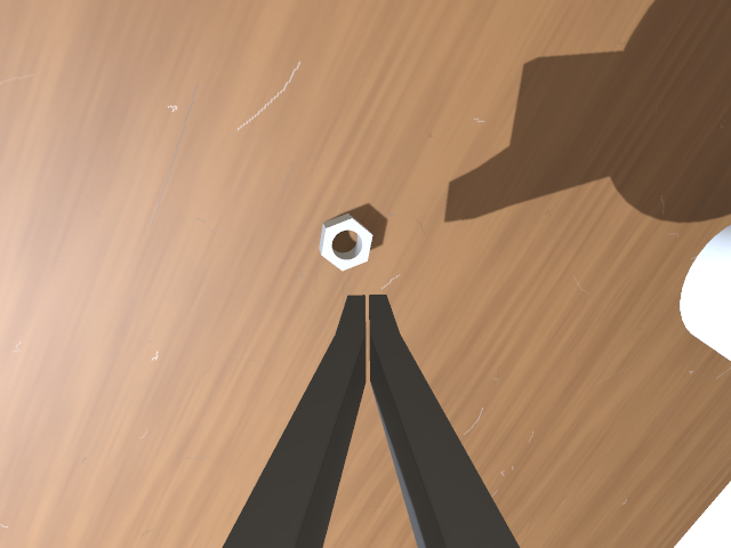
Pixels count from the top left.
the nut at 352,255 camera range: 14.4 centimeters
point 73,367 range from camera: 14.2 centimeters
true distance point 551,5 to the nut at 352,255: 10.4 centimeters
measured distance point 535,227 to point 633,32: 7.3 centimeters
